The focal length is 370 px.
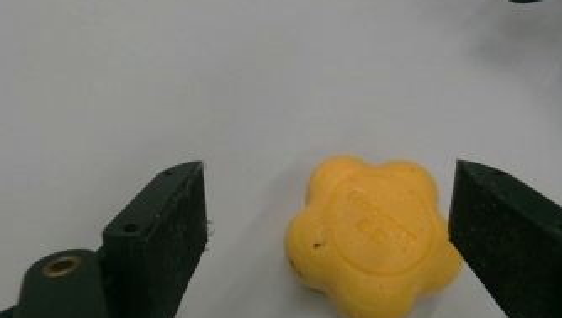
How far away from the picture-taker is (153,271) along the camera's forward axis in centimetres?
7.0

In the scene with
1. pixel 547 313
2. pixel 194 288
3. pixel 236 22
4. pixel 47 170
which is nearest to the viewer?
pixel 547 313

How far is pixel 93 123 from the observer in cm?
18.9

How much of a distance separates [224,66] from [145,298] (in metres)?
0.158

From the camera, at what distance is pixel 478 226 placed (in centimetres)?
8.6

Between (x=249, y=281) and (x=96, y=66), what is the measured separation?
14.8 centimetres

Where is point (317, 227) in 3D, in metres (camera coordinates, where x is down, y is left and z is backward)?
(0.024, -0.013, -0.127)

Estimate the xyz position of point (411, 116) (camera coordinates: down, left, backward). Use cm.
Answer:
(-2.2, -6.9, -19.0)

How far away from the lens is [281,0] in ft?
0.763

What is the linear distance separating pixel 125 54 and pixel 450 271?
0.198 m

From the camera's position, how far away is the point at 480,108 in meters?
0.193

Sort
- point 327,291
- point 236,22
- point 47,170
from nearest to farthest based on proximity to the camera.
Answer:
point 327,291 < point 47,170 < point 236,22

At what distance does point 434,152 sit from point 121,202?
0.152m

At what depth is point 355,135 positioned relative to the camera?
0.185 meters

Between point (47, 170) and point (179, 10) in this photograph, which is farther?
point (179, 10)

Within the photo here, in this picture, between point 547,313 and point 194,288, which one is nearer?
point 547,313

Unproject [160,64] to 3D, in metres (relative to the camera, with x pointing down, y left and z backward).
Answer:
(-0.053, 0.068, -0.208)

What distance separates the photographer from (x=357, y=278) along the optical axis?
12.1cm

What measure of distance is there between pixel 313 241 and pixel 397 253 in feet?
0.096

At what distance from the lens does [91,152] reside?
0.181m

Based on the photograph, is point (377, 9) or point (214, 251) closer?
point (214, 251)

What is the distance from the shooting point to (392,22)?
0.224m
